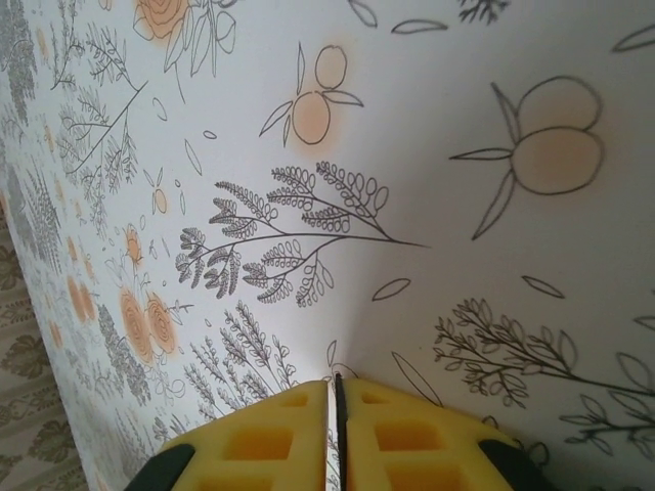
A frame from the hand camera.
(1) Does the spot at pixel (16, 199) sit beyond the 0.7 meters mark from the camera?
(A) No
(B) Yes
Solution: (A) No
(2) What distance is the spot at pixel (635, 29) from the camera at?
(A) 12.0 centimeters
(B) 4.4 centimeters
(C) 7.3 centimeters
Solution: (B) 4.4 centimeters
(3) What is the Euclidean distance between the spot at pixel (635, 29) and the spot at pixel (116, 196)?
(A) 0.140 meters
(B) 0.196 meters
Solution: (B) 0.196 meters
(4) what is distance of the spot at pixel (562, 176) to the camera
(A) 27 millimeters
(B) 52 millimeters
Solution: (B) 52 millimeters
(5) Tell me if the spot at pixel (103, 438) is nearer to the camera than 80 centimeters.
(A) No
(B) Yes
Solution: (B) Yes
